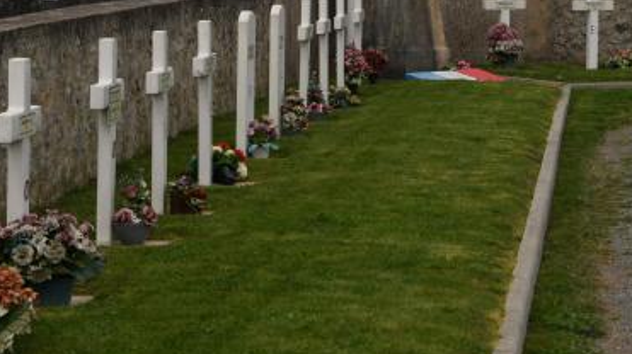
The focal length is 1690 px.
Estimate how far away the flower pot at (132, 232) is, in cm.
1143.8
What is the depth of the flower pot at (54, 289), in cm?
921.9
